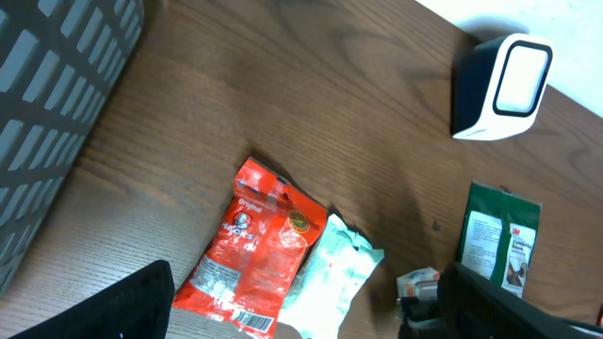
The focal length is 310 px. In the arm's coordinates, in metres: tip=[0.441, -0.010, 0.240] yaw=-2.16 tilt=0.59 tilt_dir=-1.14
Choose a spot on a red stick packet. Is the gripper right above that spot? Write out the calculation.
Red stick packet: at (236, 288)
Going straight down, the gripper lands at: (228, 211)
Error right in the image ≈ 0.008 m
Error up in the image ≈ -0.074 m
Image right, in the arm's axes = (cos(yaw), sin(yaw)) = (cos(-2.16), sin(-2.16)) = (-0.556, -0.831)
Image up, in the arm's axes = (-sin(yaw), cos(yaw)) = (0.831, -0.556)
Move = error right · image right + error up · image up = 0.008 · (-0.556, -0.831) + (-0.074) · (0.831, -0.556) = (-0.066, 0.034) m
New position = tip + move = (0.441, -0.010) + (-0.066, 0.034) = (0.375, 0.024) m
Length of the move = √((-0.066)² + 0.034²) = 0.074 m
Lined up (within 0.02 m)? 0.074 ≥ 0.02, so no
